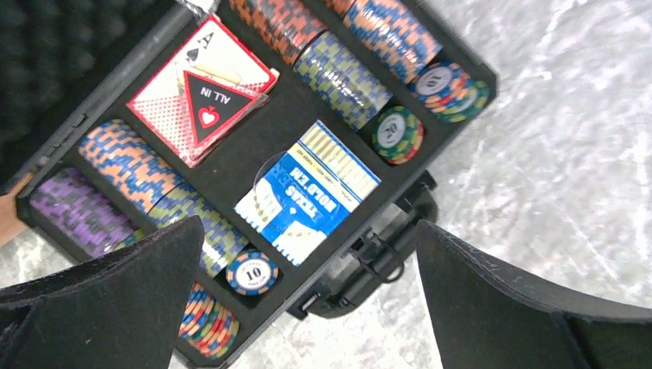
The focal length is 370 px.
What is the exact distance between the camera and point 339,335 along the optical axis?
349 millimetres

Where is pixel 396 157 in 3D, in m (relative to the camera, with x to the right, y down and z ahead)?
(0.053, -0.020, 0.280)

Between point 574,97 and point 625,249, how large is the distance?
6.07 inches

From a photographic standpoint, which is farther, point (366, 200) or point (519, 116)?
point (519, 116)

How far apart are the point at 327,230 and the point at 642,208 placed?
0.309 m

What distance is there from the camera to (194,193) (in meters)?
0.275

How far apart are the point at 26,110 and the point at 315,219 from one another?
0.221 m

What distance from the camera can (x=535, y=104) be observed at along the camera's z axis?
33.9cm

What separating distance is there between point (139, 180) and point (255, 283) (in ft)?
0.389

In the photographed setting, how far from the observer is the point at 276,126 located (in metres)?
0.278

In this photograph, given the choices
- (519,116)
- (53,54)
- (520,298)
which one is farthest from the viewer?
(519,116)

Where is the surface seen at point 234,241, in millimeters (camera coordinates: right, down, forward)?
(-68, 42, 275)

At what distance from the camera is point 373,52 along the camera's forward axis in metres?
0.275

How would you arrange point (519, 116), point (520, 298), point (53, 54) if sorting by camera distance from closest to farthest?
point (520, 298)
point (53, 54)
point (519, 116)

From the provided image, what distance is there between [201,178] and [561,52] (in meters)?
0.333

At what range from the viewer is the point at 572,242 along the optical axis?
351 mm

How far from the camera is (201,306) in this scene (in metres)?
0.278

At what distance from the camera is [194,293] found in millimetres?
278

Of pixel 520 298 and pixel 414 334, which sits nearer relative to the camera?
pixel 520 298

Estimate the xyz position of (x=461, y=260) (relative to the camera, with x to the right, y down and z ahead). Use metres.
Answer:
(0.037, 0.021, 0.101)

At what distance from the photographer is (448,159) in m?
0.340

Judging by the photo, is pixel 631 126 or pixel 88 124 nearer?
pixel 88 124

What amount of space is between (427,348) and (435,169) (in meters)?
0.172
